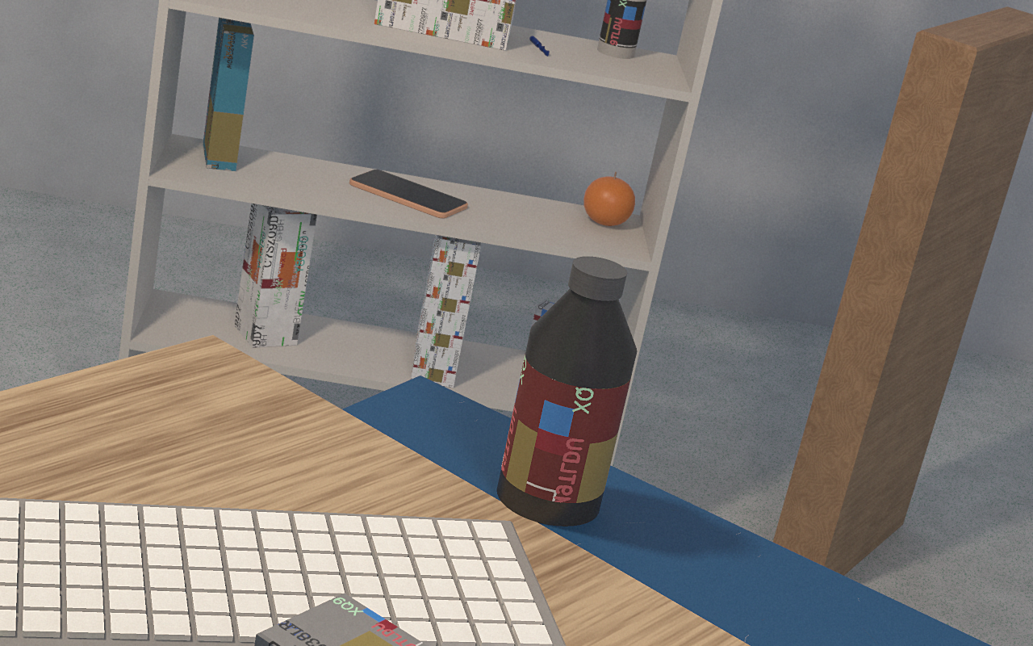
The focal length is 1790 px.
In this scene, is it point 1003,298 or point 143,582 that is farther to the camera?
point 1003,298

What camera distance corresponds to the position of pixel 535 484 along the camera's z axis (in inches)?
38.83

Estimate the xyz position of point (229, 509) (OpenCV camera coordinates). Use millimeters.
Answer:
(-147, 95, 916)

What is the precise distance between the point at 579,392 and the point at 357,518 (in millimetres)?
137

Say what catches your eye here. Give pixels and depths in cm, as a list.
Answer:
- bottle (570, 400): 96.4 cm

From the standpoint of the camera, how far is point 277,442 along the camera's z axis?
102.2 cm

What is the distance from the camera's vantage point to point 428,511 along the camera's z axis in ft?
3.221

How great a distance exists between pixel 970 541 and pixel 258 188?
130.2 cm

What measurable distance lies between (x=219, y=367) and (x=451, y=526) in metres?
0.229

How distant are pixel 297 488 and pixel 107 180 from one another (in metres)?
2.615

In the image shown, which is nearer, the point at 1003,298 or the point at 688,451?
the point at 688,451

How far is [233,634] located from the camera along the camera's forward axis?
2.680 ft

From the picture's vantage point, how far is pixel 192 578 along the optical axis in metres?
0.847

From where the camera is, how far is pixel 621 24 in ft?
7.711

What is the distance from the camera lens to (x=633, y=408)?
10.156 ft

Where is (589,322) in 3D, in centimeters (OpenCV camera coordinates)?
(3.9, 0.0, 95.8)

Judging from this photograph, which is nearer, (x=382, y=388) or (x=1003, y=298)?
(x=382, y=388)

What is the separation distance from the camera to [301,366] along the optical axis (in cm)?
242.5
